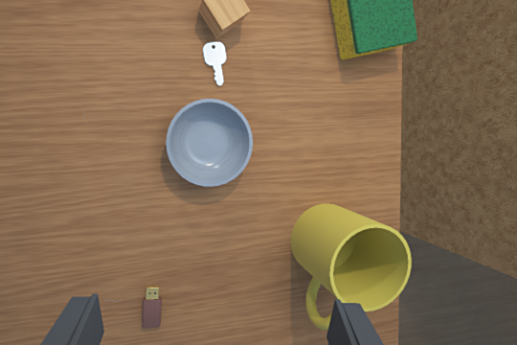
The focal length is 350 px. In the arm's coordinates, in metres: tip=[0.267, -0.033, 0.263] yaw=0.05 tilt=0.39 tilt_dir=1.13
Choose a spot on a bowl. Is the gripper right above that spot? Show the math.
Bowl: at (209, 142)
Where the gripper would land: (173, 188)
Offset right in the picture ≈ 0.033 m
Offset up in the picture ≈ 0.045 m
Picture right, in the arm's axes = (cos(yaw), sin(yaw)) = (cos(0.05), sin(0.05)) = (0.999, 0.050)
Picture up, in the arm's axes = (-sin(yaw), cos(yaw)) = (-0.050, 0.999)
Move = offset right × picture right + offset up × picture up = 0.033 × (0.999, 0.050) + 0.045 × (-0.050, 0.999) = (0.031, 0.047) m
New position = tip + move = (0.267, -0.033) + (0.031, 0.047) = (0.298, 0.014) m
Distance to move = √(0.031² + 0.047²) = 0.056 m
Lined up (within 0.02 m)? 0.056 ≥ 0.02, so no
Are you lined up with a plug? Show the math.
Plug: at (151, 308)
Where the gripper would land: (173, 188)
Offset right in the picture ≈ -0.020 m
Offset up in the picture ≈ -0.116 m
Picture right, in the arm's axes = (cos(yaw), sin(yaw)) = (cos(0.05), sin(0.05)) = (0.999, 0.050)
Picture up, in the arm's axes = (-sin(yaw), cos(yaw)) = (-0.050, 0.999)
Move = offset right × picture right + offset up × picture up = -0.020 × (0.999, 0.050) + (-0.116) × (-0.050, 0.999) = (-0.014, -0.117) m
New position = tip + move = (0.267, -0.033) + (-0.014, -0.117) = (0.253, -0.150) m
Distance to move = √((-0.014)² + (-0.117)²) = 0.118 m
Lined up (within 0.02 m)? 0.118 ≥ 0.02, so no
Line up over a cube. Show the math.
Cube: at (223, 14)
Where the gripper would land: (173, 188)
Offset right in the picture ≈ 0.040 m
Offset up in the picture ≈ 0.155 m
Picture right, in the arm's axes = (cos(yaw), sin(yaw)) = (cos(0.05), sin(0.05)) = (0.999, 0.050)
Picture up, in the arm's axes = (-sin(yaw), cos(yaw)) = (-0.050, 0.999)
Move = offset right × picture right + offset up × picture up = 0.040 × (0.999, 0.050) + 0.155 × (-0.050, 0.999) = (0.032, 0.157) m
New position = tip + move = (0.267, -0.033) + (0.032, 0.157) = (0.299, 0.124) m
Distance to move = √(0.032² + 0.157²) = 0.160 m
Already lined up (within 0.02 m)? 0.160 ≥ 0.02, so no
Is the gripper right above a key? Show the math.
Key: at (215, 58)
Where the gripper would land: (173, 188)
Offset right in the picture ≈ 0.038 m
Offset up in the picture ≈ 0.124 m
Picture right, in the arm's axes = (cos(yaw), sin(yaw)) = (cos(0.05), sin(0.05)) = (0.999, 0.050)
Picture up, in the arm's axes = (-sin(yaw), cos(yaw)) = (-0.050, 0.999)
Move = offset right × picture right + offset up × picture up = 0.038 × (0.999, 0.050) + 0.124 × (-0.050, 0.999) = (0.032, 0.126) m
New position = tip + move = (0.267, -0.033) + (0.032, 0.126) = (0.299, 0.093) m
Distance to move = √(0.032² + 0.126²) = 0.130 m
Lined up (within 0.02 m)? 0.130 ≥ 0.02, so no
